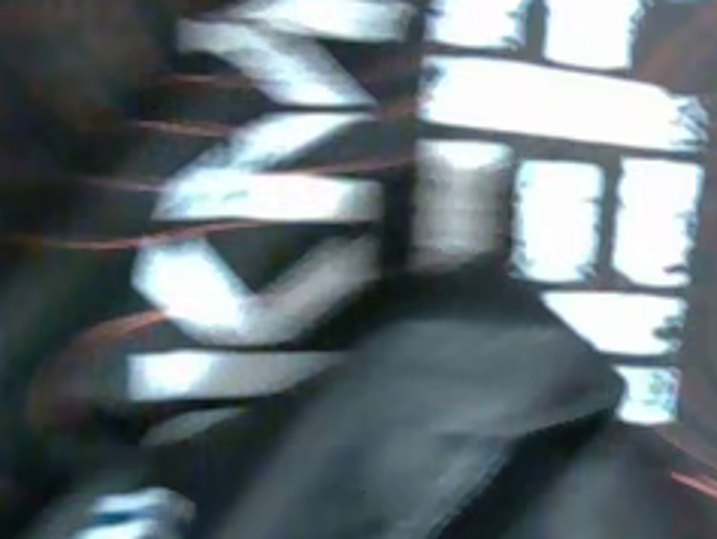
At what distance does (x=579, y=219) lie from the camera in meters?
0.182

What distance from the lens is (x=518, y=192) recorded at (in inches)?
7.00

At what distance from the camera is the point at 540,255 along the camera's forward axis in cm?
18.0

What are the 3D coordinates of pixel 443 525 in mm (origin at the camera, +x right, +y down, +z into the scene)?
(14, 43, 163)

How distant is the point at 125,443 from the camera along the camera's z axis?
155 mm

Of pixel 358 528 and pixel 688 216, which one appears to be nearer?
pixel 358 528

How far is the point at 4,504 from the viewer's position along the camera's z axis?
14.8 centimetres

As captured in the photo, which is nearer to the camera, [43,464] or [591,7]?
[43,464]

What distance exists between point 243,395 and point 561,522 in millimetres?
61

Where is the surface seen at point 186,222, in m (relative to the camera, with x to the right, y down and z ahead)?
(-0.026, -0.007, 0.161)

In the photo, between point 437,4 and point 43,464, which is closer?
point 43,464

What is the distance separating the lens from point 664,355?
190 millimetres

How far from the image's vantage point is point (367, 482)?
15.9 cm

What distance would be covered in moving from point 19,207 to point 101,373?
0.088 feet

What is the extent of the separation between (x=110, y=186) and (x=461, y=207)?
0.057 m

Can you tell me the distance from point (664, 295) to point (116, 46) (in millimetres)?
107

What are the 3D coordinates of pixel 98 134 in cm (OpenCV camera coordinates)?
(-3.7, -1.9, 15.6)

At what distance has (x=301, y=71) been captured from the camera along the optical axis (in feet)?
0.540

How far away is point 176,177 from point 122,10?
0.082 ft

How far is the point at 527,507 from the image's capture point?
170mm

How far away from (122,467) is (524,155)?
0.086 metres
